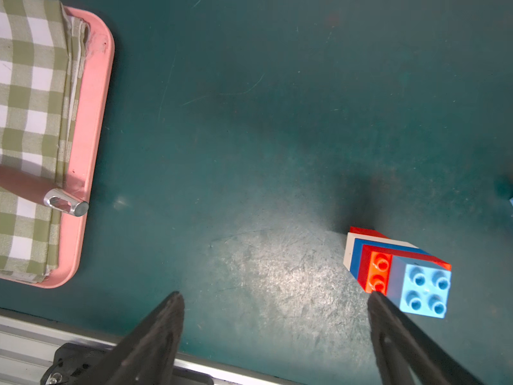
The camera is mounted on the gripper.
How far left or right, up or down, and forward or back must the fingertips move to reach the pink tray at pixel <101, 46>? 20.3 centimeters to the left / 11.3 centimeters up / 23.2 centimeters forward
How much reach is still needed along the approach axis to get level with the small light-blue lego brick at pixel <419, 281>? about 4.3 centimeters
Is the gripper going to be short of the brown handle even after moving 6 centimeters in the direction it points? yes
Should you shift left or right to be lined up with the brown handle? left
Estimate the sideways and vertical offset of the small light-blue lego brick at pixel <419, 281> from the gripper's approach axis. 10.0 centimeters to the right / 3.4 centimeters down
